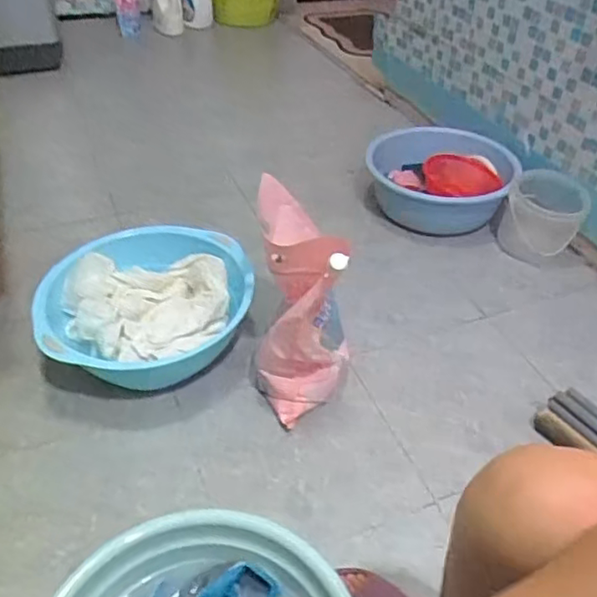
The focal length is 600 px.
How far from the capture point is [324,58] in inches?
94.36

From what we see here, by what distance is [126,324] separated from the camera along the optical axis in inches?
40.49

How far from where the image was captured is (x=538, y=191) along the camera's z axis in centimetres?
132.5

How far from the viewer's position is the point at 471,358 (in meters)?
1.116

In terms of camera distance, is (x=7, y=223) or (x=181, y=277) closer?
(x=181, y=277)

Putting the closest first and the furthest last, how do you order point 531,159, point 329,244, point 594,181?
1. point 329,244
2. point 594,181
3. point 531,159

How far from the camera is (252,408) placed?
0.992 meters

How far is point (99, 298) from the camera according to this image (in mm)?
1041

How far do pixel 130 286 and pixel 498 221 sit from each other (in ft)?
2.626

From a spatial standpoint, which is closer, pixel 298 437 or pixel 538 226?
pixel 298 437

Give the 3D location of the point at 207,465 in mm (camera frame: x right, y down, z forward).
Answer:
(-136, 251, 904)

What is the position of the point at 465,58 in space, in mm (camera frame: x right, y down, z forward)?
(445, -641, 1605)

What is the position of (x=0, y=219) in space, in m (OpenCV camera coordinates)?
(-0.728, -0.193, 1.469)

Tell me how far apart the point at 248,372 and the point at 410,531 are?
1.230ft

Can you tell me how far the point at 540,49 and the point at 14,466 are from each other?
1.347m

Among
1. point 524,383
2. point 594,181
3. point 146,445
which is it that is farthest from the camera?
point 594,181

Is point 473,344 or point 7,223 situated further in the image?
point 7,223

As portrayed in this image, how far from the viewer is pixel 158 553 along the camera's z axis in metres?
0.687

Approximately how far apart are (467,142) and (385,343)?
0.659 metres

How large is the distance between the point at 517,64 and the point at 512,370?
0.804 m

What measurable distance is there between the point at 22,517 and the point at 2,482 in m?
0.073

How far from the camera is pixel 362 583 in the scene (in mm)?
752

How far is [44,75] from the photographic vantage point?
2424 millimetres
